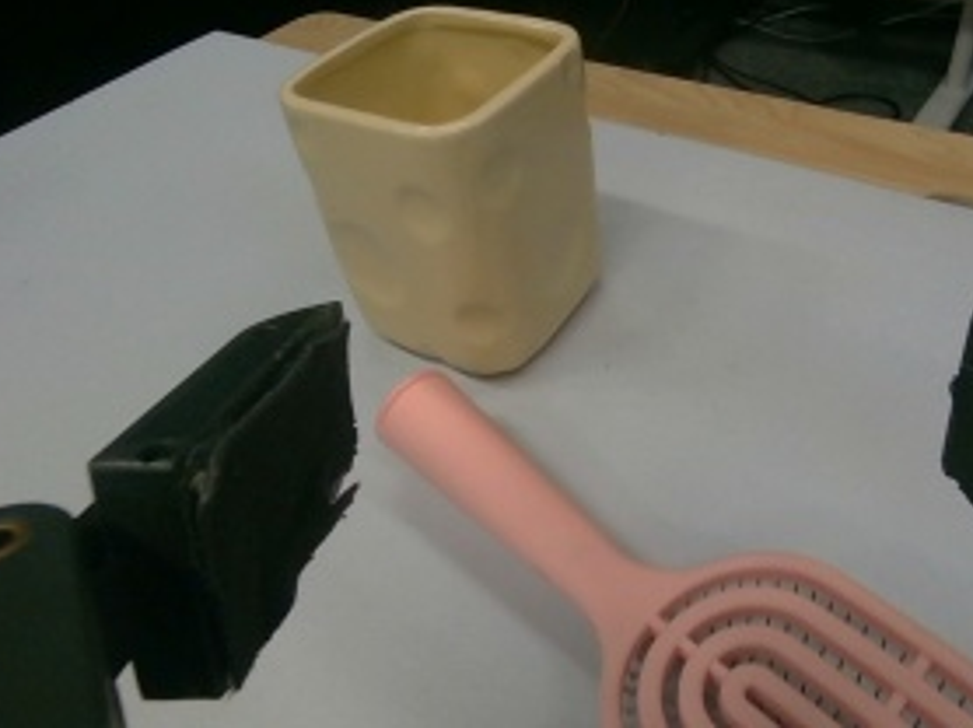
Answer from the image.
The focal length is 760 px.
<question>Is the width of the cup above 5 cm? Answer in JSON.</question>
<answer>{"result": true}</answer>
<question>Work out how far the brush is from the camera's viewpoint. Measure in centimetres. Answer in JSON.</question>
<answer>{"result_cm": 19.9}</answer>
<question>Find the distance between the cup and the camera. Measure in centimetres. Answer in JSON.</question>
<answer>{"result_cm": 22.6}</answer>
